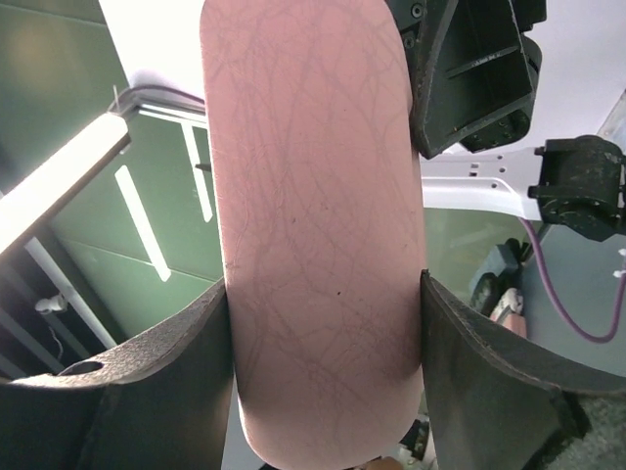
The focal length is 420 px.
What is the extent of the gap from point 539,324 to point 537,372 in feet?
2.51

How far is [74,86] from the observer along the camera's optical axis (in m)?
1.35

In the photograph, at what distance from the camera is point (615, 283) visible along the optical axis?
0.51 metres

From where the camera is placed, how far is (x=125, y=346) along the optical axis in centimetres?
8.8

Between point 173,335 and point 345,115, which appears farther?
point 345,115

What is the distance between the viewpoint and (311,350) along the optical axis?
122mm

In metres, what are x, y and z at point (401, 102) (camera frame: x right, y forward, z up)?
(0.027, 0.124, 0.040)

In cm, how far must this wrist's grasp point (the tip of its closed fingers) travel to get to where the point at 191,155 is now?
127.9

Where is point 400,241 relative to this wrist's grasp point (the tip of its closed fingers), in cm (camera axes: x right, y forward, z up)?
(1.9, -2.6, 1.5)

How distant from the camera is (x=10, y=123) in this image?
1623 millimetres

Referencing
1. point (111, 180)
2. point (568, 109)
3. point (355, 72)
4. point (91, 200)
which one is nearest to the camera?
point (355, 72)

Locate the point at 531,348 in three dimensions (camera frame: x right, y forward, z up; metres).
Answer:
(0.044, 0.083, -0.023)

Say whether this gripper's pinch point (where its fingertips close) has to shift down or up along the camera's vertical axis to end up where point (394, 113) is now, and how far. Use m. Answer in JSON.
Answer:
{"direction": "up", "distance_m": 0.052}

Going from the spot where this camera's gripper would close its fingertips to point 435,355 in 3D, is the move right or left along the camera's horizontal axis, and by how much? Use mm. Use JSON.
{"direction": "right", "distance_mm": 25}

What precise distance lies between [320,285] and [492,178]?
371 mm

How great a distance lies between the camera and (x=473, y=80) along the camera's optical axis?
0.18 m

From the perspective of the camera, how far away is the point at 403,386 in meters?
0.13

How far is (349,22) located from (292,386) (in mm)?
104

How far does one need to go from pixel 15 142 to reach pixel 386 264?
2.01 metres

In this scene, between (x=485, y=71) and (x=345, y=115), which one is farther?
(x=485, y=71)

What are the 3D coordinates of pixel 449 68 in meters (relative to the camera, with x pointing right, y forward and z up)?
(0.054, 0.163, 0.066)

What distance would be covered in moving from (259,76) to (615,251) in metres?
0.59

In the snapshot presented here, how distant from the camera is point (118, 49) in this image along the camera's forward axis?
0.90 metres

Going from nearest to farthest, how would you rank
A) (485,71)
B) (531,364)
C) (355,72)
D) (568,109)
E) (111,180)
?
(531,364)
(355,72)
(485,71)
(568,109)
(111,180)

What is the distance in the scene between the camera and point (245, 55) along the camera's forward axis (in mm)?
116

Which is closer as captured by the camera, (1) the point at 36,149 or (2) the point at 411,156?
(2) the point at 411,156
